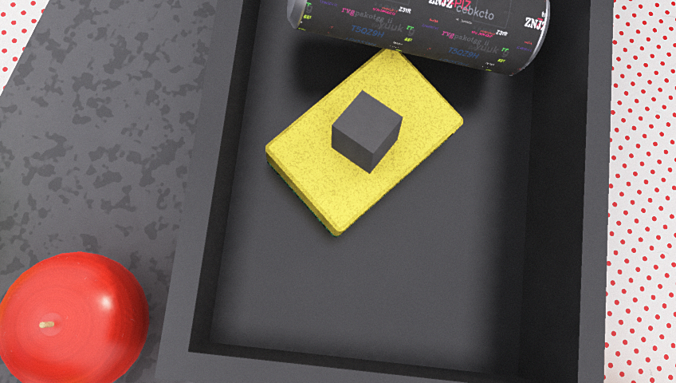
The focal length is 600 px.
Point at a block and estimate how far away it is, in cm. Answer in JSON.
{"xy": [366, 131], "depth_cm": 29.9}
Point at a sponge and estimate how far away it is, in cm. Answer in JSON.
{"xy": [337, 175], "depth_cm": 32.4}
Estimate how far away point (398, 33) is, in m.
0.308
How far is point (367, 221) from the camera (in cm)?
35.2
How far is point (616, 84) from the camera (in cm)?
38.6
